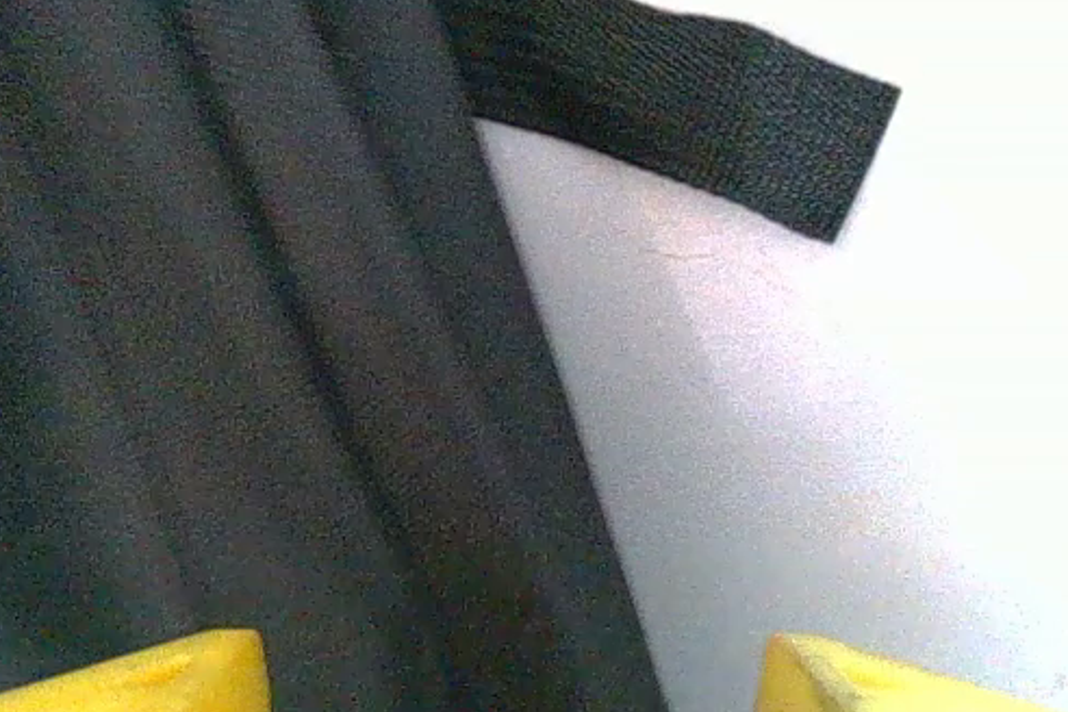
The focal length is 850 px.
Guess how far the loose strap is from the lens. Tell me briefly. Answer: Roughly 5.5 inches.
Estimate the loose strap's real width, not how big it looks in the image. Answer in a sentence. Answer: I'd say 1.0 inches.
Guess the length of the loose strap. Answer in a sentence. Answer: I'd say 3.2 inches.
Say how far the loose strap at pixel x=680, y=77 is from the backpack at pixel x=137, y=283. Tell me briefly. Answer: Best guess: 3.8 inches.
